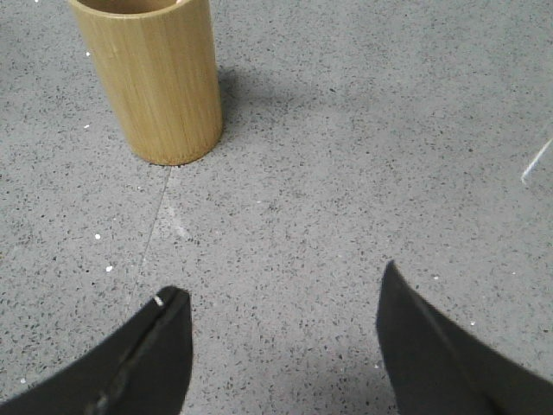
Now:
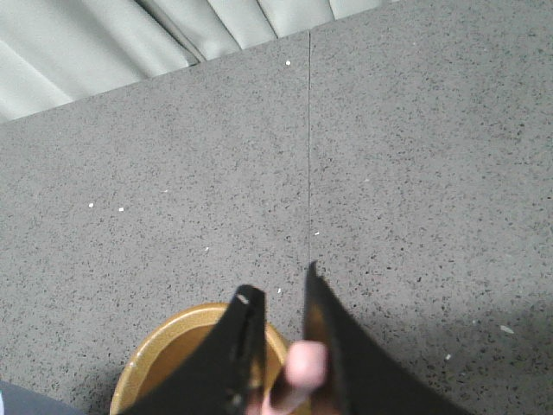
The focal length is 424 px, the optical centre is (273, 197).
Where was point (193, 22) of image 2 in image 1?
out of view
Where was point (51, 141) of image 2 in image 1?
out of view
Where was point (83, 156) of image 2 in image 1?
out of view
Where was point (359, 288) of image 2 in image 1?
[242, 56]
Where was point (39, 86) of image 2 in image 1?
out of view
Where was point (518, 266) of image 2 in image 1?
[350, 61]
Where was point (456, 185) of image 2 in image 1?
[327, 14]
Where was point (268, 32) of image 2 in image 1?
out of view
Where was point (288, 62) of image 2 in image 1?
out of view
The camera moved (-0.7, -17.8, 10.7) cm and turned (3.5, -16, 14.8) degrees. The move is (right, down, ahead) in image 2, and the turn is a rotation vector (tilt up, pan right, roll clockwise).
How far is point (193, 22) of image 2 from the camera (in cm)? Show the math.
Same point in image 1: out of view, so can't triangulate
Estimated depth ≈ 49.4 cm
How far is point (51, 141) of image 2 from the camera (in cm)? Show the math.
Same point in image 1: out of view, so can't triangulate
Estimated depth ≈ 57.7 cm
